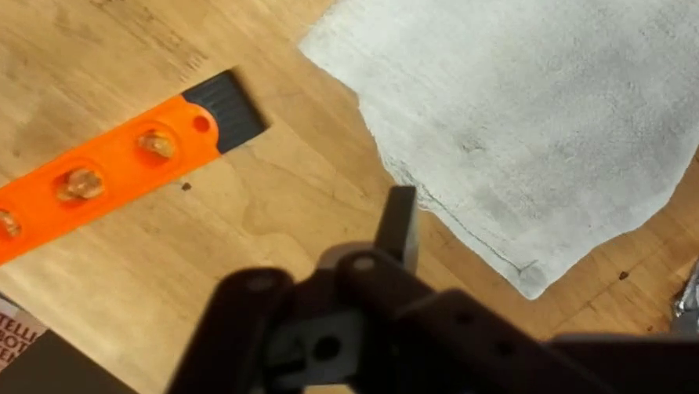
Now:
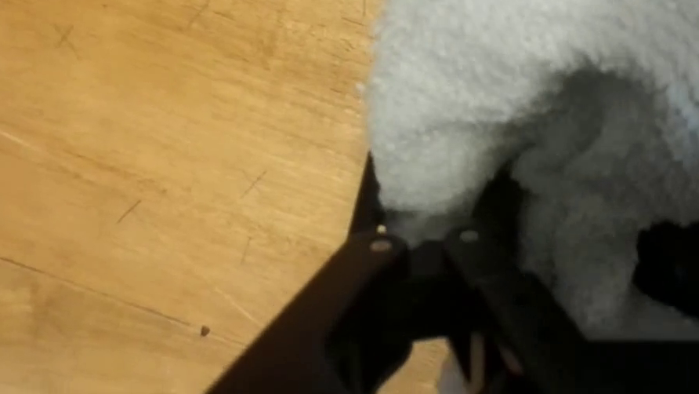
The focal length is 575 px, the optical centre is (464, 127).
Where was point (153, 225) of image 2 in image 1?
out of view
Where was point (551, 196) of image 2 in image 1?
out of view
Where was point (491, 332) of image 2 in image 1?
on the gripper
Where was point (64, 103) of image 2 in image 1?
out of view
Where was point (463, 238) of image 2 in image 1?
on the gripper
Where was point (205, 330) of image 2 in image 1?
out of view
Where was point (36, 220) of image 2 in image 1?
out of view
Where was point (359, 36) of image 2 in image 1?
out of view
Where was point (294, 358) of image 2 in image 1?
on the gripper
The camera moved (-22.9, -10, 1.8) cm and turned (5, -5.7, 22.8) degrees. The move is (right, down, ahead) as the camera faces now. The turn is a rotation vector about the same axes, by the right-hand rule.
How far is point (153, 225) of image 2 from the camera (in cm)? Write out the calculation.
Match in image 1: out of view, so can't triangulate
Estimated depth ~ 29.7 cm
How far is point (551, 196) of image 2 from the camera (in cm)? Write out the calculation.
Match in image 1: out of view, so can't triangulate
Estimated depth ~ 13.4 cm
